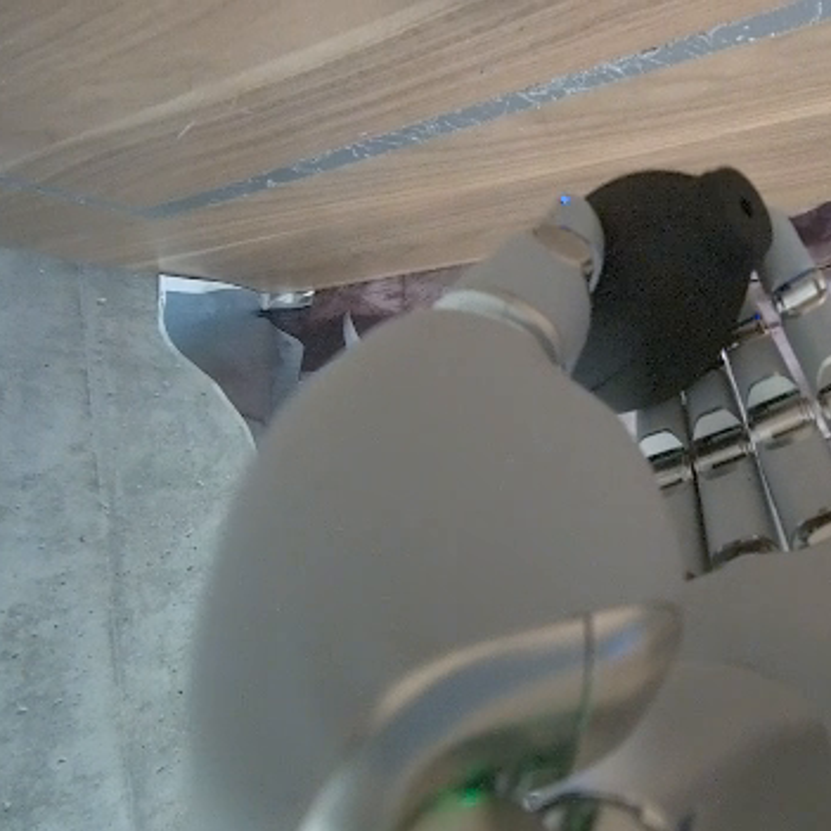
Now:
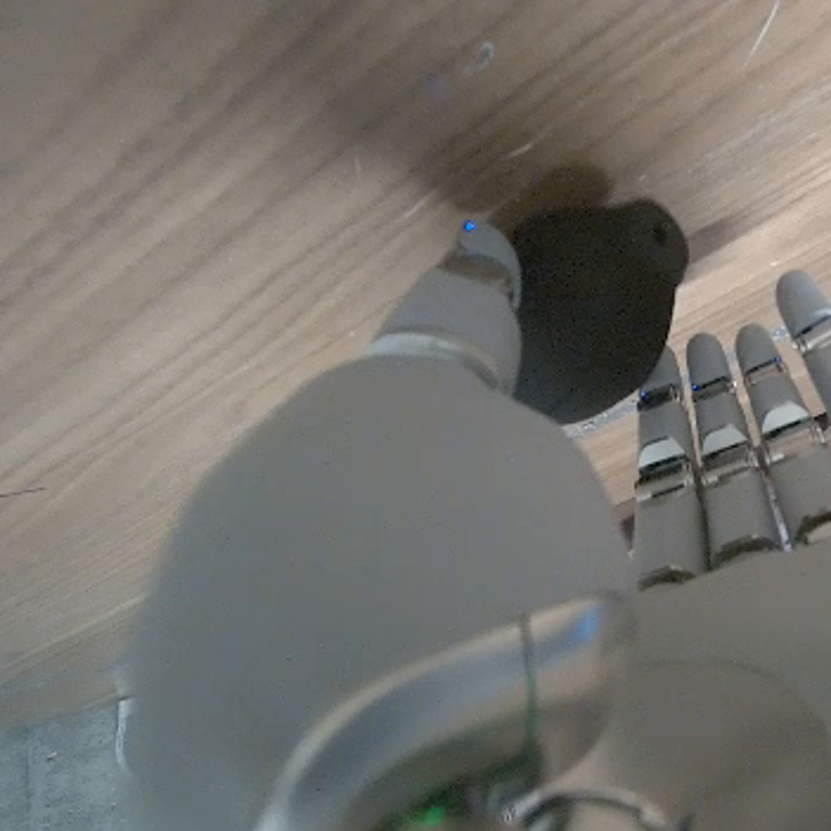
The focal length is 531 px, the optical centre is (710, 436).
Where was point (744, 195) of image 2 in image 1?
out of view
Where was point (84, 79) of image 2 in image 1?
out of view
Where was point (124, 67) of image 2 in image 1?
out of view
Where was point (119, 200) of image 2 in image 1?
out of view
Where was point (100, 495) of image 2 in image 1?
out of view
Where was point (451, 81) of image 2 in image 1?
out of view
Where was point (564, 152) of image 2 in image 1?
out of view
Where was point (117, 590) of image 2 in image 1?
[149, 76]
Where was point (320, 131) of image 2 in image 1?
out of view
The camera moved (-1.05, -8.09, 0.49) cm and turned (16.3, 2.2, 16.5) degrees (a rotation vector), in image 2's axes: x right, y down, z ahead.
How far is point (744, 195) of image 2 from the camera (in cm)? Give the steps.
Same point in image 1: out of view, so can't triangulate
Estimated depth ≈ 17.5 cm
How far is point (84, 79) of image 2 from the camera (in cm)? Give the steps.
Same point in image 1: out of view, so can't triangulate
Estimated depth ≈ 8.8 cm
